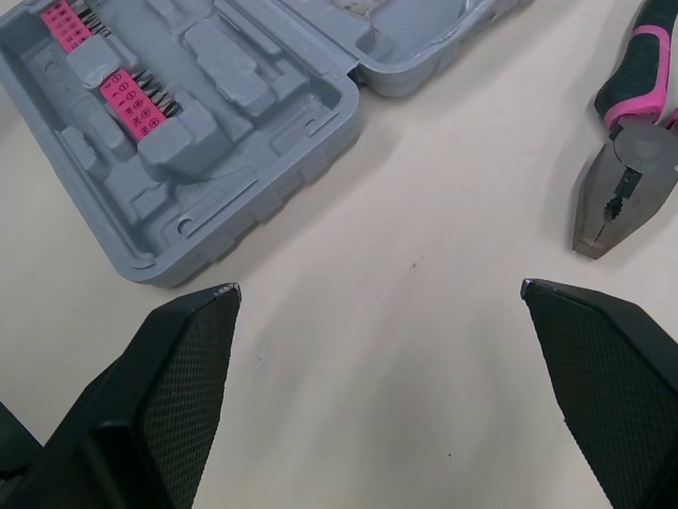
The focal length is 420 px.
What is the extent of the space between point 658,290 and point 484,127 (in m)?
0.087

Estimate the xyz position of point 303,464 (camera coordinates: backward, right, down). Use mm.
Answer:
(-141, -13, 71)

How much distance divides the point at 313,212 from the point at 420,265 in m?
0.049

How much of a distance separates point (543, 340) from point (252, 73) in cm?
16.4

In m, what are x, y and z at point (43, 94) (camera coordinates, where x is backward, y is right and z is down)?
(-0.222, -0.160, -0.086)

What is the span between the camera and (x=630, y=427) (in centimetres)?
6.5

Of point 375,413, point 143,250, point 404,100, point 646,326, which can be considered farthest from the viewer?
point 404,100

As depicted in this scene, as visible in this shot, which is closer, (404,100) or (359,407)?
(359,407)

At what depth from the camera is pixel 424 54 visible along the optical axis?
0.170 m

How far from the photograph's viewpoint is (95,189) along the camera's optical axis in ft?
0.600

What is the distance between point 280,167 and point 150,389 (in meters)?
0.117

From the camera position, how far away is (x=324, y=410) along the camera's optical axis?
0.146 metres

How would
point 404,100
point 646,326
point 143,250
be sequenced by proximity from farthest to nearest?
point 404,100, point 143,250, point 646,326

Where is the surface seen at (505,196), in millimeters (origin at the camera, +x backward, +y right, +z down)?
(-161, 63, -22)

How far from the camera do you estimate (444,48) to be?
0.173 meters

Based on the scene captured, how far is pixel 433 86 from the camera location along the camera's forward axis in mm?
185

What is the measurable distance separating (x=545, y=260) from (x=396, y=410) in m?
0.075

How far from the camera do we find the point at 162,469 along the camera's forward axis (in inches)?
2.38

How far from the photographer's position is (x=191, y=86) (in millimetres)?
203

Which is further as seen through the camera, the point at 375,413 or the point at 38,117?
the point at 38,117

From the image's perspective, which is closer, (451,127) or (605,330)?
(605,330)

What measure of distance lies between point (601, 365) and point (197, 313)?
7.2cm

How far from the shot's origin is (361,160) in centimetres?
17.8
